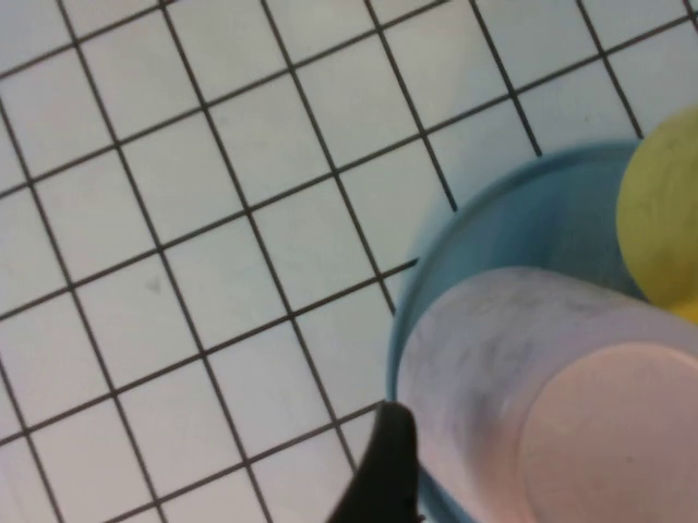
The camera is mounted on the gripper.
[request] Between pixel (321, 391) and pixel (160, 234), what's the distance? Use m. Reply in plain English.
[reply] Around 0.095 m, point to point.
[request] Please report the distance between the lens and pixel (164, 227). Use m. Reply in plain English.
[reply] Pixel (164, 227) sits about 0.280 m away.
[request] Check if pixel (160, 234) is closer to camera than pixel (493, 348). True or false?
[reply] False
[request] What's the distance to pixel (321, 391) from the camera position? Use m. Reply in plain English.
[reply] Estimated at 0.276 m.
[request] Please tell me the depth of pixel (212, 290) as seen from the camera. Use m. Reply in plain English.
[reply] It's 0.279 m away.
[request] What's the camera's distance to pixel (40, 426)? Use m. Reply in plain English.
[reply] Its depth is about 0.278 m.
